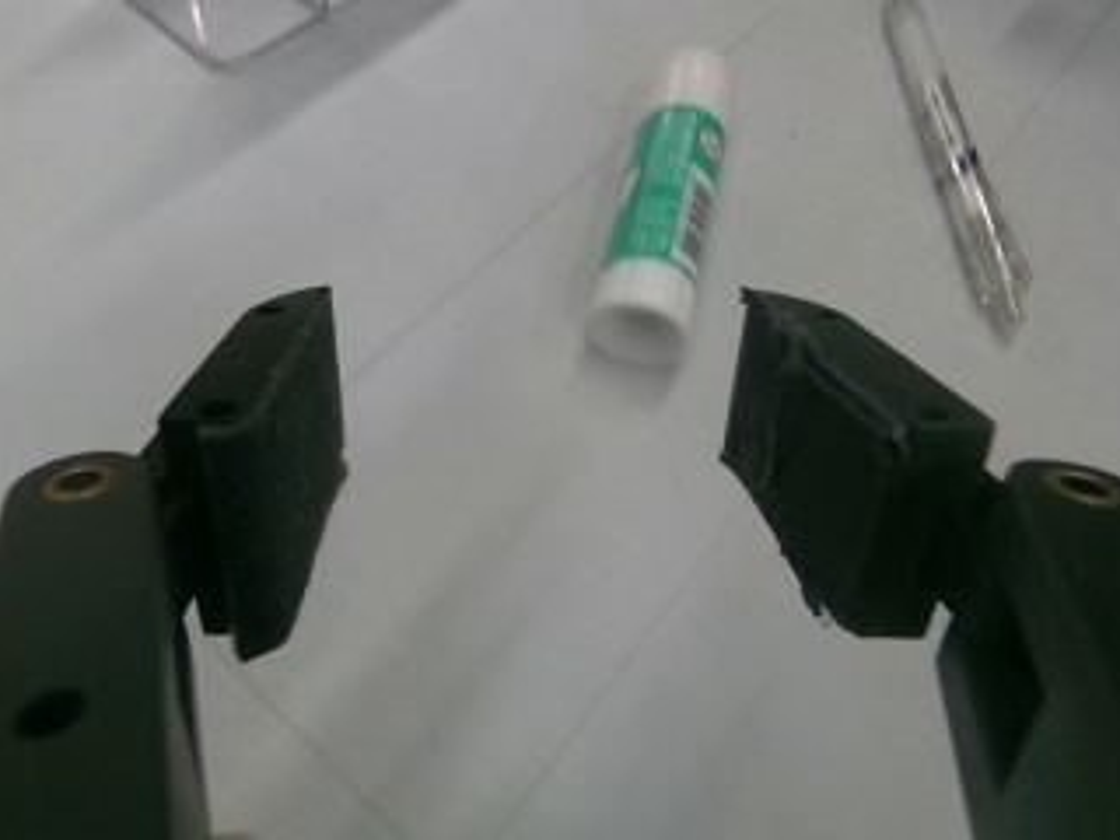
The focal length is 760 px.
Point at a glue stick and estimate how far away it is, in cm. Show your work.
Pixel: (642, 306)
Edge pixels: (620, 192), (709, 214)
Apparent size = sqrt((709 - 620)^2 + (214 - 192)^2) = 92 px
Real size ≈ 2.3 cm
Depth = focal length * real size / apparent size = 760 * 2.3 / 92 = 19.0 cm
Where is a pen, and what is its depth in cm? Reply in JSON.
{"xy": [999, 271], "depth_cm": 22.4}
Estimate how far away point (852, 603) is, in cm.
8.5
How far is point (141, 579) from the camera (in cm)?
6.5
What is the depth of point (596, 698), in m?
0.161
